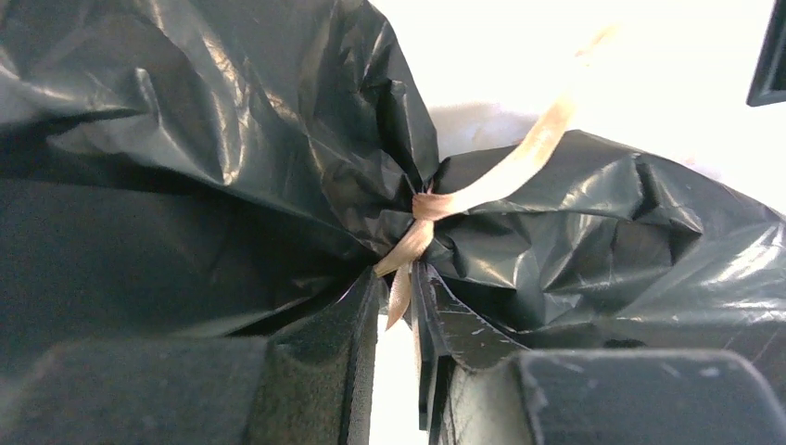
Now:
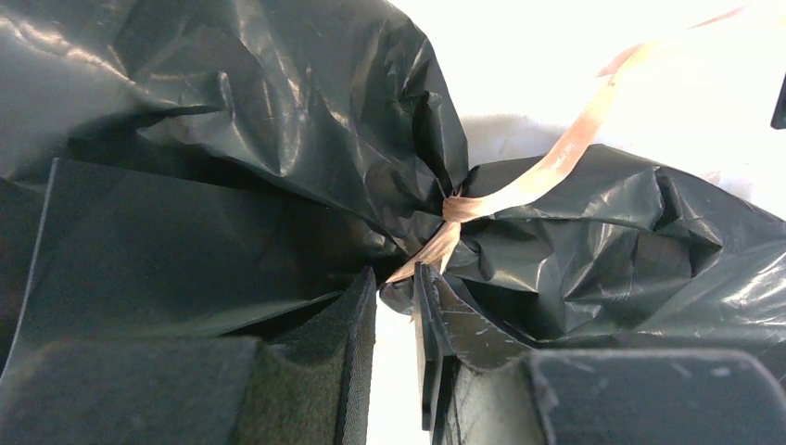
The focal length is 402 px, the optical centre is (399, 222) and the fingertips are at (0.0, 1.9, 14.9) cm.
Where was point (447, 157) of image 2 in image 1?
[415, 149]
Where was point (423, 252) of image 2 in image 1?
[395, 252]
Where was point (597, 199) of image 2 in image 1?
[575, 190]
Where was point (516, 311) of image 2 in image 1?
[494, 305]
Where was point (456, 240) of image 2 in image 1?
[429, 238]
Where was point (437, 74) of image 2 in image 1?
[400, 60]
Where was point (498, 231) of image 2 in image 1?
[472, 226]
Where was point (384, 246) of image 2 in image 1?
[349, 248]
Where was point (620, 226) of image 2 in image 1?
[599, 216]
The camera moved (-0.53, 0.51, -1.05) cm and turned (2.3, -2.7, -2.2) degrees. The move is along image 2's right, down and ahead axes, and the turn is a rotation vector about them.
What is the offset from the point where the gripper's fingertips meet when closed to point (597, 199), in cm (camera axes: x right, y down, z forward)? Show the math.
In image 1: (575, 190)
Lens distortion: small
Corrected for the turn = (575, 190) rotated by (-2.3, 2.7, 2.2) degrees = (598, 213)
Disparity in y = 213 - 199 = 14 px
Pixels from centre = 213 - 222 = -9 px
Depth = (focal length * move down - pixels from centre * move ahead) / disparity = (402 * 0.51 - (-9) * (-1.05)) / 14 = (205.02 - 9.45) / 14 = 195.57 / 14 = 14.0 cm
Right of the camera = (x - centre x) * depth / focal length = (597 - 399) * 14.0 / 402 = 6.9 cm
Down from the camera = (y - centre y) * depth / focal length = (199 - 222) * 14.0 / 402 = -0.8 cm
From the fingertips = (right, down, depth) - fingertips = (6.9, -0.8, 14.0) - (0.0, 1.9, 14.9) = (6.9, -2.7, -0.9) cm
Between the fingers? no
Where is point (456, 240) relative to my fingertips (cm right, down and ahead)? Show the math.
In image 1: (429, 238)
Lens distortion: small
Corrected for the turn = (429, 238) rotated by (-2.3, 2.7, 2.2) degrees = (447, 256)
Disparity in y = 256 - 240 = 16 px
Pixels from centre = 256 - 222 = 34 px
Depth = (focal length * move down - pixels from centre * move ahead) / disparity = (402 * 0.51 - 34 * (-1.05)) / 16 = (205.02 - (-35.7)) / 16 = 240.72 / 16 = 15.0 cm
Right of the camera = (x - centre x) * depth / focal length = (456 - 399) * 15.0 / 402 = 2.1 cm
Down from the camera = (y - centre y) * depth / focal length = (240 - 222) * 15.0 / 402 = 0.7 cm
From the fingertips = (right, down, depth) - fingertips = (2.1, 0.7, 15.0) - (0.0, 1.9, 14.9) = (2.1, -1.2, 0.1) cm
Between the fingers? maybe
